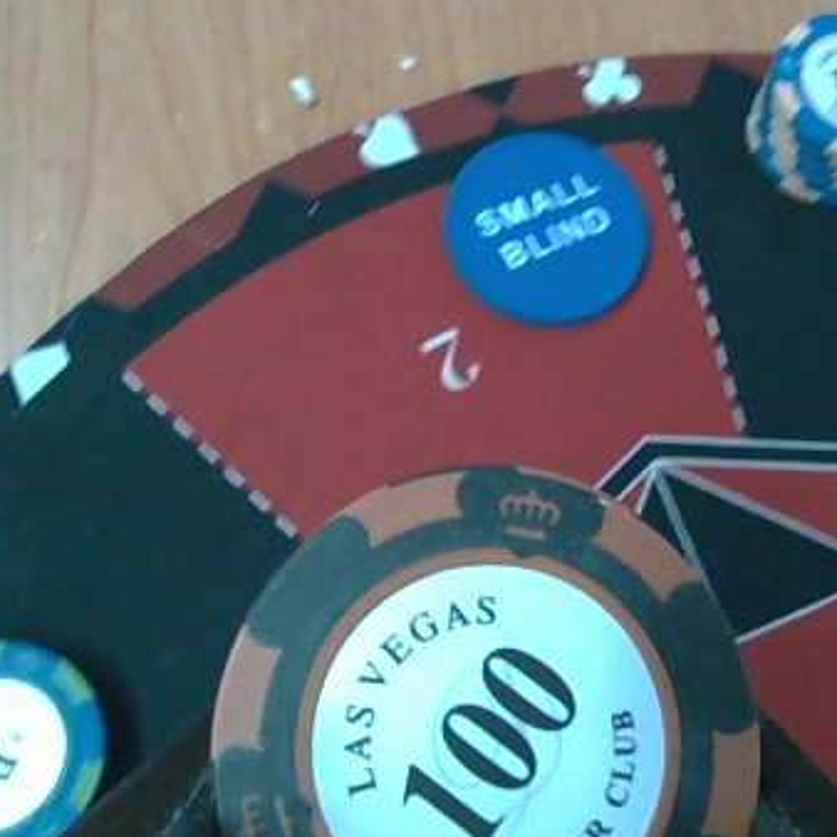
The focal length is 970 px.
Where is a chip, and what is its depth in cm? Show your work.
Pixel: (486, 719)
Edges: (214, 736), (758, 736)
Size in the image = 758 − 214 = 544 px
True size ≈ 4.0 cm
Depth = focal length × true size ÷ size in the image = 970 × 4.0 ÷ 544 = 7.1 cm
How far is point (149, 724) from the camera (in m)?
0.189
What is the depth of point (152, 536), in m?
0.199
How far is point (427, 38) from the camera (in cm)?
24.5
